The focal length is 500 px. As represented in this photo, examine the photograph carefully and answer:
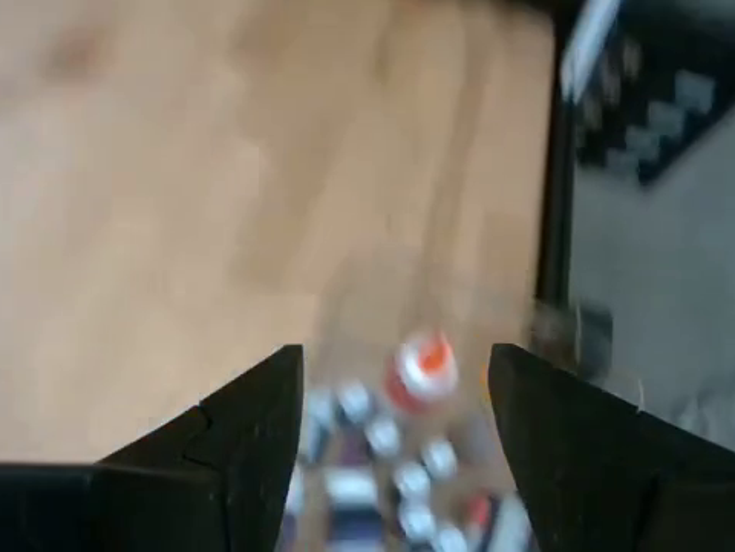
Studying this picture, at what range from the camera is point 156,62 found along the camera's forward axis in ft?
1.421

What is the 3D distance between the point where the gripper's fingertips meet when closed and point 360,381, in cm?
23.3

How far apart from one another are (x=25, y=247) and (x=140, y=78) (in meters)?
0.181

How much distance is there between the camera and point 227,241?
365 mm

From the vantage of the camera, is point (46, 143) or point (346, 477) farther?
point (46, 143)

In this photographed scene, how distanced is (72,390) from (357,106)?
0.328m

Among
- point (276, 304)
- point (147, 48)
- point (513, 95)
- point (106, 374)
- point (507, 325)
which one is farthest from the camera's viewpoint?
point (513, 95)

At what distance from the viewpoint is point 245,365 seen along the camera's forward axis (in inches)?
12.79

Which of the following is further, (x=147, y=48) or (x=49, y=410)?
(x=147, y=48)

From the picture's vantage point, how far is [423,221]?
411mm

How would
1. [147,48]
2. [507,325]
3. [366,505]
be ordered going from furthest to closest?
[147,48]
[507,325]
[366,505]

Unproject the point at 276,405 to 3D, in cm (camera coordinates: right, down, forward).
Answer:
(-1.4, 2.0, 7.6)

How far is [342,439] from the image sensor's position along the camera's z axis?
29.7 cm

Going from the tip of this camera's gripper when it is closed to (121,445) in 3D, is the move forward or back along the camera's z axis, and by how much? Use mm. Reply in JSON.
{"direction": "forward", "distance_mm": 177}

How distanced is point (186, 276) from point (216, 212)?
0.193 feet

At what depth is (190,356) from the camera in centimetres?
32.0

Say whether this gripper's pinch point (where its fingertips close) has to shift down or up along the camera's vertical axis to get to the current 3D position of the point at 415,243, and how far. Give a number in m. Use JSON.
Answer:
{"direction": "up", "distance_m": 0.046}

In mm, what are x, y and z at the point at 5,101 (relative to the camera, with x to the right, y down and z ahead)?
(-294, -141, 382)

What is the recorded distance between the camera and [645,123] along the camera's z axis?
0.673 meters

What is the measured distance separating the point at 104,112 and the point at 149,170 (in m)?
0.072

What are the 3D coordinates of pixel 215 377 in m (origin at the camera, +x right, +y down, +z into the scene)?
(-0.100, 0.067, 0.317)

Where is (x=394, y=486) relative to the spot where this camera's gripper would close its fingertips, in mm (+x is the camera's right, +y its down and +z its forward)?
(12, 103, 178)

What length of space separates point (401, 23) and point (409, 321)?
337mm

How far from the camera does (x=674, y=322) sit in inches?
51.45

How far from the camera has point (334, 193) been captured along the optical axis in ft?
1.328

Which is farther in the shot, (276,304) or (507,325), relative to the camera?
(507,325)

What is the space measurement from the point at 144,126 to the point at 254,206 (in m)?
0.119
